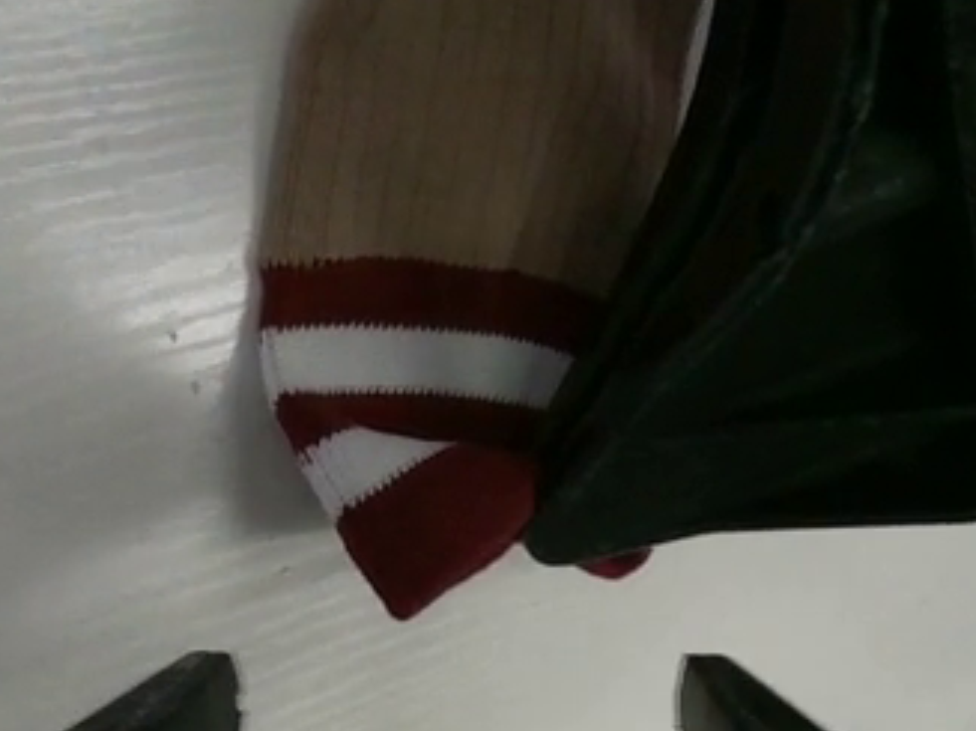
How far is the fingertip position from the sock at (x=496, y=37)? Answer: approx. 10.1 cm
